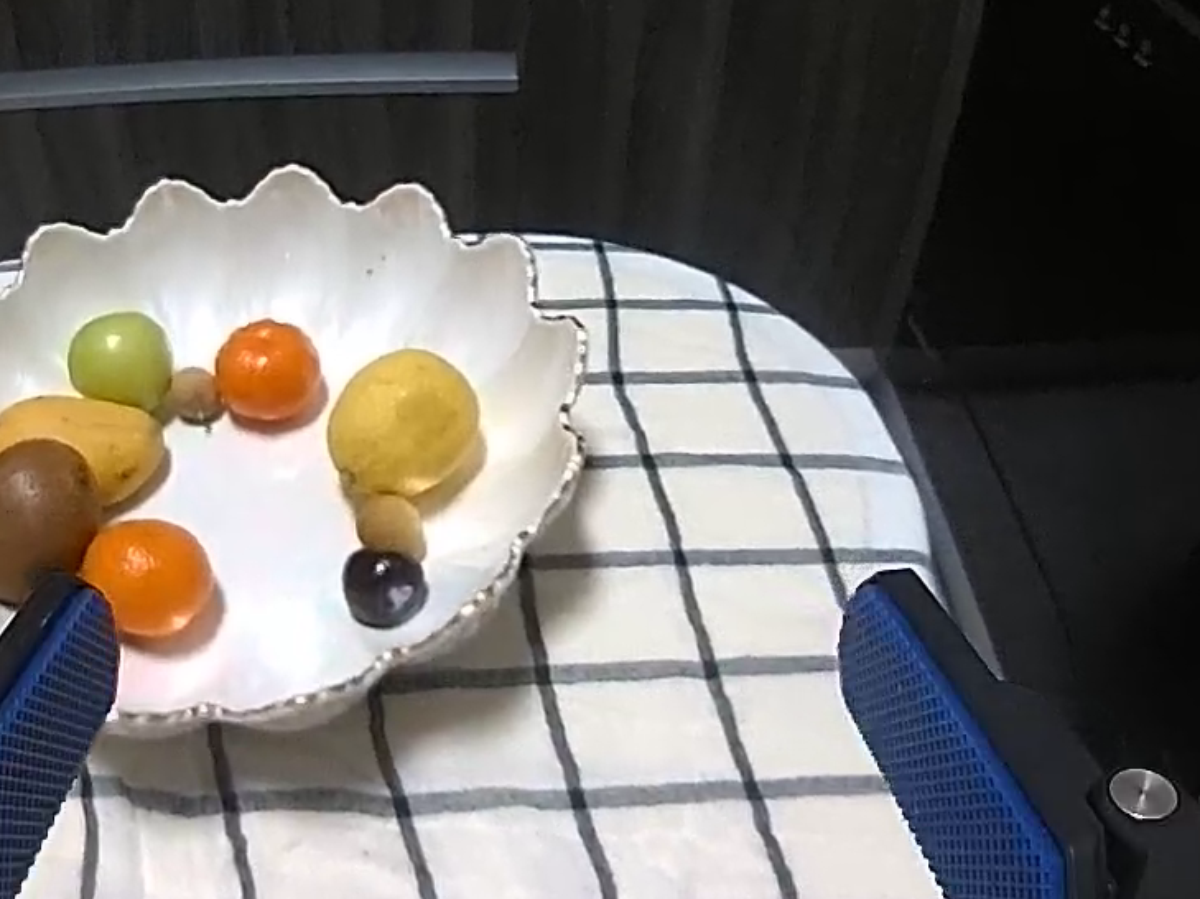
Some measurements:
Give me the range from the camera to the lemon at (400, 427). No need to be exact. The depth is 38 centimetres.
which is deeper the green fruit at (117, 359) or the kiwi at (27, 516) The green fruit lies farther out.
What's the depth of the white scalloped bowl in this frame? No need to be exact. Around 48 centimetres.
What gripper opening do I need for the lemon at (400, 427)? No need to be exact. Best guess: 6 centimetres.
